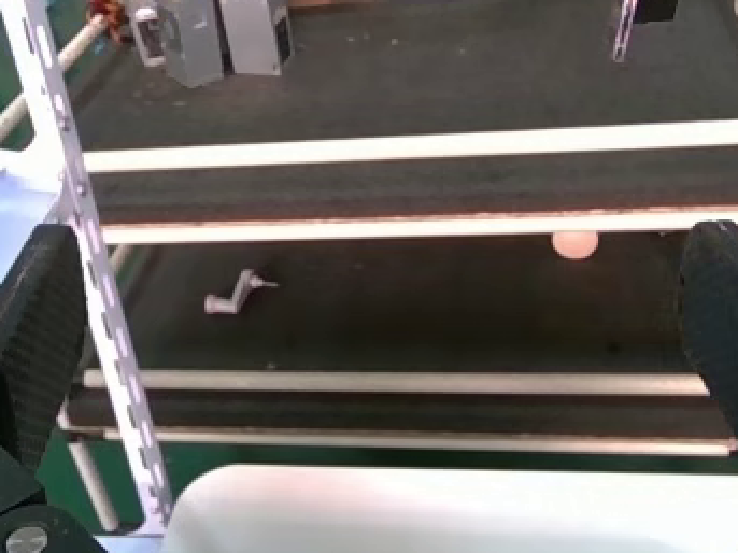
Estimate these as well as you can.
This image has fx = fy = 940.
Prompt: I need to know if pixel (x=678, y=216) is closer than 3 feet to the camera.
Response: no

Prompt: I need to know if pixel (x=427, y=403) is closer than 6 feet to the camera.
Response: yes

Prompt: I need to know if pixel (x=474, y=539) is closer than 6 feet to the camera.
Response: yes

